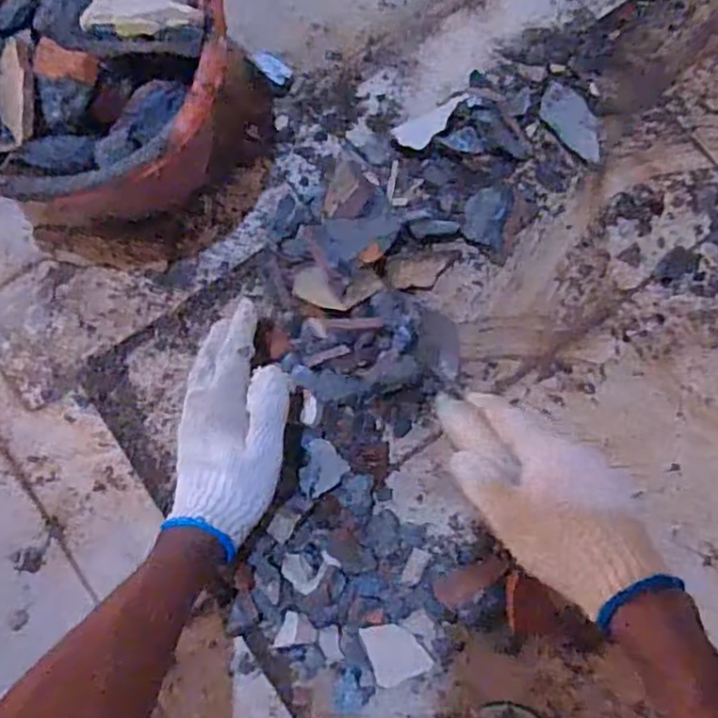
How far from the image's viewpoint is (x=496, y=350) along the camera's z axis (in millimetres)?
601

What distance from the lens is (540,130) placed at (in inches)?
24.68

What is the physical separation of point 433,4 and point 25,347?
1.610ft

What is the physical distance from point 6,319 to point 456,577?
446 mm

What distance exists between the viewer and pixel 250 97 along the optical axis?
0.63 meters

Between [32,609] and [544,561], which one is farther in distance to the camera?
[32,609]

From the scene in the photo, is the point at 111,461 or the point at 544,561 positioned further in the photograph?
the point at 111,461

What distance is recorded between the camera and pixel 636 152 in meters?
0.62

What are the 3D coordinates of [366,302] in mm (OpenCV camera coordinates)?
(6, -47, 569)

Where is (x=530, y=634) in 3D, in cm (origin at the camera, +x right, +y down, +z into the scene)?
(13.8, 22.1, 54.8)

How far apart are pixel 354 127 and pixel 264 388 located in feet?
0.91

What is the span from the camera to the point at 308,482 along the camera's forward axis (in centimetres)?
55.7

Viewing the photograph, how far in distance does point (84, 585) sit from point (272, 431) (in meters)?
0.22

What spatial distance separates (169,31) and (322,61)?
20.6cm

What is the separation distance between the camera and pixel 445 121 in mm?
596

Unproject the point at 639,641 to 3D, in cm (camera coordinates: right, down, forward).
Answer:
(16.4, 16.5, 40.1)

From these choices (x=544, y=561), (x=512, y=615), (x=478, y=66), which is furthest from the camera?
(x=478, y=66)

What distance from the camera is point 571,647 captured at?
54.5 centimetres

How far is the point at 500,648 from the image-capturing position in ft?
1.78

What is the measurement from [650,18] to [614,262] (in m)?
0.24

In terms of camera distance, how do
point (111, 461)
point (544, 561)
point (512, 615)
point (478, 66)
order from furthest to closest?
point (478, 66) → point (111, 461) → point (512, 615) → point (544, 561)

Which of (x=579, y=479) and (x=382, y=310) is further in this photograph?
(x=382, y=310)

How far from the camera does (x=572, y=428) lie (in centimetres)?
57.4
